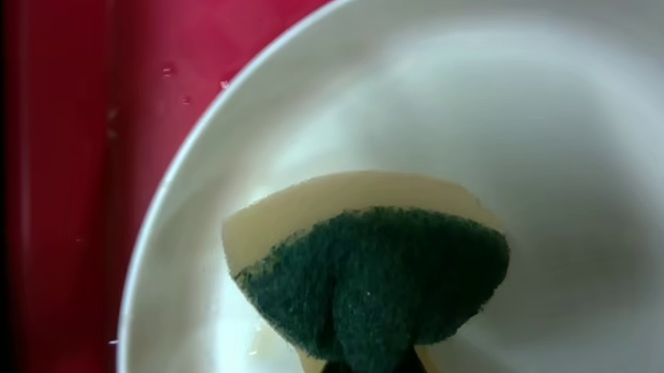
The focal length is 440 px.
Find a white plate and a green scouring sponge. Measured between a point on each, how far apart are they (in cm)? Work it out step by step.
White plate: at (564, 90), depth ≈ 11.9 cm
Green scouring sponge: at (368, 252), depth ≈ 7.7 cm
Difference in the image plane ≈ 6.7 cm
Depth difference = 11.9 − 7.7 = 4.2 cm
Total distance = √(difference in the image plane² + depth difference²) = √(6.7² + 4.2²) = 7.9 cm
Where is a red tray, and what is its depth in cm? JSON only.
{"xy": [132, 43], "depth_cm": 10.2}
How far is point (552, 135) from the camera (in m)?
0.120
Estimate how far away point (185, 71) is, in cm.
10.6
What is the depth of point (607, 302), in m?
0.132
